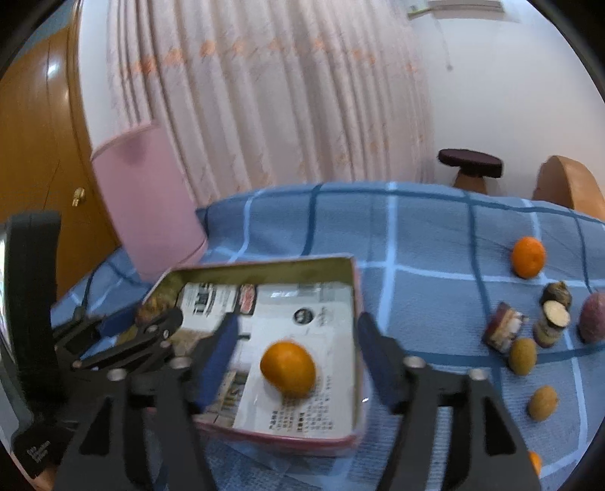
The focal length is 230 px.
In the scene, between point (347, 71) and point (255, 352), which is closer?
point (255, 352)

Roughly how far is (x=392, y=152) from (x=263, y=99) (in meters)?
1.127

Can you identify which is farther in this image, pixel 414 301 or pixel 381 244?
pixel 381 244

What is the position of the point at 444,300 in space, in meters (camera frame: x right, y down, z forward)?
(0.141, 0.039, 0.184)

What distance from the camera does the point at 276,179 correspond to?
1.161m

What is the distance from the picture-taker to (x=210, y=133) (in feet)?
2.787

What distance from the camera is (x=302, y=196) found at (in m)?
0.316

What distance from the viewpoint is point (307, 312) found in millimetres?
210

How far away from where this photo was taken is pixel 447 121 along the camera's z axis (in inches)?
65.00

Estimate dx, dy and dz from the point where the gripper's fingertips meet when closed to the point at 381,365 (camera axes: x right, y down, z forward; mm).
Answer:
(32, 5, -50)

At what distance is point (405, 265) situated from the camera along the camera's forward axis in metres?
0.232

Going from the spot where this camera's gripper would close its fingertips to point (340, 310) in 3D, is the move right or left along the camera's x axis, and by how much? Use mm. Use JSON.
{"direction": "right", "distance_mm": 40}

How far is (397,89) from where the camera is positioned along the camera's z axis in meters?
1.402

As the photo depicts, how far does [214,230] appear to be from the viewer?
0.387 m

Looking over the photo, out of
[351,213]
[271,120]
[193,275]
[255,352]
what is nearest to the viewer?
[255,352]

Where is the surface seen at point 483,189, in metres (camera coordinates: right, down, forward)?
(1.571, -0.584, 1.393)

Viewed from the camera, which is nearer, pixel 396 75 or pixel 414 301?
pixel 414 301

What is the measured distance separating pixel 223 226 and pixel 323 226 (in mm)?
175

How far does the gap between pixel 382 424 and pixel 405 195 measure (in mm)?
249

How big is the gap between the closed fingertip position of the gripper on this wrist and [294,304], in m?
0.090

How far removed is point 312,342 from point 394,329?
0.070 m

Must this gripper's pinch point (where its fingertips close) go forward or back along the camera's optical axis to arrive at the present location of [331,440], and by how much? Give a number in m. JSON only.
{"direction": "back", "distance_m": 0.051}

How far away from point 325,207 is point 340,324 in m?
0.164

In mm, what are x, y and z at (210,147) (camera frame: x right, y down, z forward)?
(-366, -479, 871)

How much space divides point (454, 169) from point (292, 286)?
8.158 ft

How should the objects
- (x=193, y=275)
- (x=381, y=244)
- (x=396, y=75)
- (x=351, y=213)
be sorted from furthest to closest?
(x=396, y=75)
(x=351, y=213)
(x=381, y=244)
(x=193, y=275)

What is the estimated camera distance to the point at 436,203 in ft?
0.785
